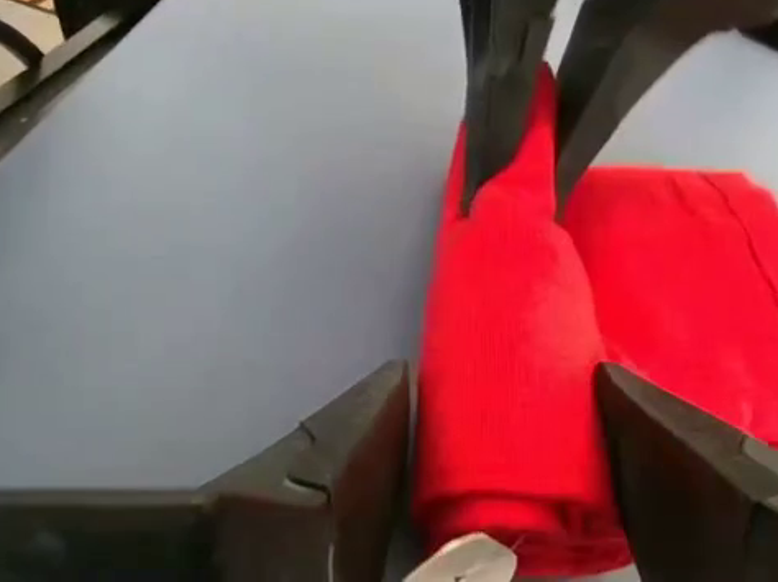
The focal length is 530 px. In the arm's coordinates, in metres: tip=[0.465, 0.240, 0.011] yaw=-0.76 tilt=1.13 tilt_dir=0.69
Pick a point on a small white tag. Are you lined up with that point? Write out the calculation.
Small white tag: at (462, 559)
Where the gripper would land if lowered vertically: (505, 378)
Offset right in the picture ≈ -0.011 m
Offset up in the picture ≈ -0.037 m
Picture right, in the arm's axes = (cos(yaw), sin(yaw)) = (cos(-0.76), sin(-0.76)) = (0.725, -0.689)
Picture up, in the arm's axes = (-sin(yaw), cos(yaw)) = (0.689, 0.725)
Move = offset right × picture right + offset up × picture up = -0.011 × (0.725, -0.689) + (-0.037) × (0.689, 0.725) = (-0.033, -0.019) m
New position = tip + move = (0.465, 0.240) + (-0.033, -0.019) = (0.432, 0.221) m
Length of the move = √((-0.033)² + (-0.019)²) = 0.038 m
Lined up (within 0.02 m)? 0.038 ≥ 0.02, so no
